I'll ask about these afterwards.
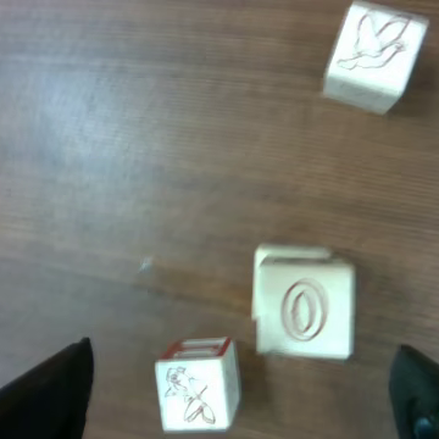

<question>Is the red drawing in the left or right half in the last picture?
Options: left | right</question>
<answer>right</answer>
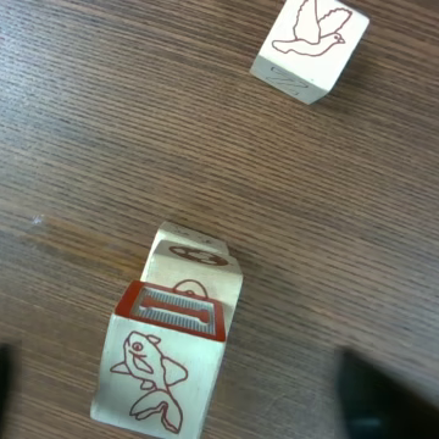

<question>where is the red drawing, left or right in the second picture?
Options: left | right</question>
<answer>left</answer>
